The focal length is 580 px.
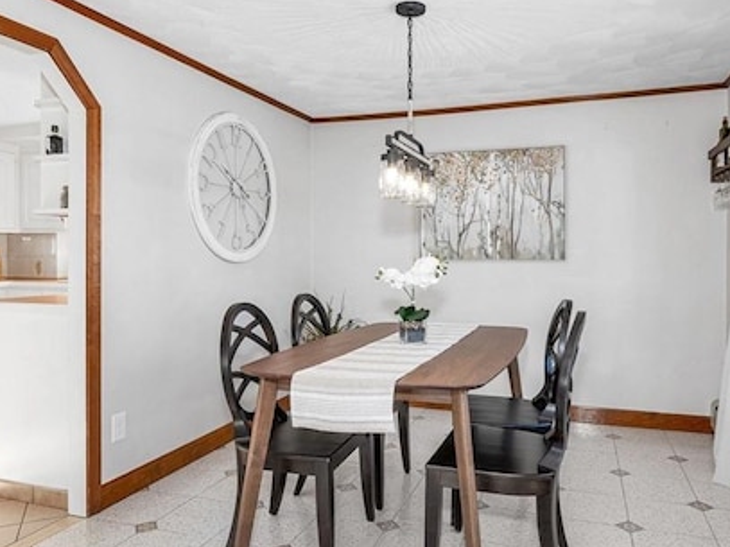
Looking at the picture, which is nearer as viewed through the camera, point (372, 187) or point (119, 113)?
point (119, 113)

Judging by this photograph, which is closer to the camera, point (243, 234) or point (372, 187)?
point (243, 234)

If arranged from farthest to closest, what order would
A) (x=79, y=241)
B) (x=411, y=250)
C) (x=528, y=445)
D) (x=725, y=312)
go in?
(x=411, y=250)
(x=725, y=312)
(x=79, y=241)
(x=528, y=445)

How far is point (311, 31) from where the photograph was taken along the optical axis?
292 centimetres

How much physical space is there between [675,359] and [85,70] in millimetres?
3915

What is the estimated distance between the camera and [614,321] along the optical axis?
4050 millimetres

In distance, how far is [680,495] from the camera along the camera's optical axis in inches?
114

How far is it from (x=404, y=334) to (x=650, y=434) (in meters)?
2.16

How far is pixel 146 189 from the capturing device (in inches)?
122

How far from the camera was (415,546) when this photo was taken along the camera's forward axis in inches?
96.9

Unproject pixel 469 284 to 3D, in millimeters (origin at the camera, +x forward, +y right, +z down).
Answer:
(4406, 793, 78)

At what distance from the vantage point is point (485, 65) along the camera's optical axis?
11.2 ft

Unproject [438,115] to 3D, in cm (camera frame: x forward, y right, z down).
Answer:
(448, 57, -123)

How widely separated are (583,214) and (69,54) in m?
3.27

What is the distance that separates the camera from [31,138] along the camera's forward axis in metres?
5.23

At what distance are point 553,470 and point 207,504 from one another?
1727mm

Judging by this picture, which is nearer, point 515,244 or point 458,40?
point 458,40

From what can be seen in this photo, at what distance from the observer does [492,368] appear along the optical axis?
219 cm

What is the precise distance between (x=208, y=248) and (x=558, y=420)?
2.33 m

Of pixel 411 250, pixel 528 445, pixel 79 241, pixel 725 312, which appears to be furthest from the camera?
pixel 411 250

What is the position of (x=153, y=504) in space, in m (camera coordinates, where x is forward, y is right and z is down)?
(2.91, -1.02, 1.12)

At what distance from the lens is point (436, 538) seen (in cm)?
206

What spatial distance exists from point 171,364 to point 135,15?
1811 mm
